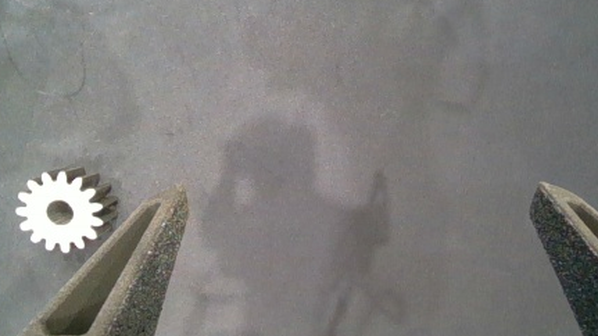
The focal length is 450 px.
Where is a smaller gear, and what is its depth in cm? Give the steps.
Location: (70, 211)
Edge pixels: (49, 170), (83, 246)
Size in pixels = √((83 − 49)² + (246 − 170)²) = 83 px
Physical size ≈ 5.0 cm
Distance from the camera = focal length × physical size ÷ size in pixels = 450 × 5.0 ÷ 83 = 27.1 cm
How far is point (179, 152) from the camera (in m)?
0.304
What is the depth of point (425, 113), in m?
0.317
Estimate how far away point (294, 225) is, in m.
0.323
